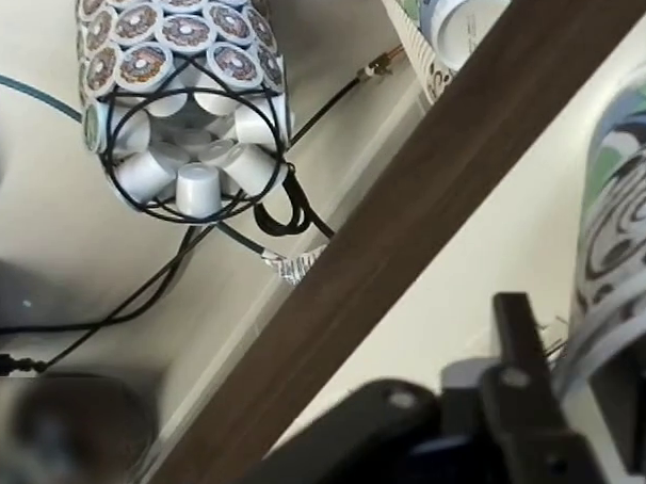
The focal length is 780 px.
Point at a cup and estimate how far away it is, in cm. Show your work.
Pixel: (198, 177)
Edge pixels: (198, 163), (198, 218)
Size in pixels = 218 - 163 = 55 px
Real size ~ 5.3 cm
Distance from the camera = focal length * real size / size in pixels = 780 * 5.3 / 55 = 75.2 cm
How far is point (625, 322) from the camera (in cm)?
15.0
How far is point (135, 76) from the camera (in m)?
0.645
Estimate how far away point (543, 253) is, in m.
0.290
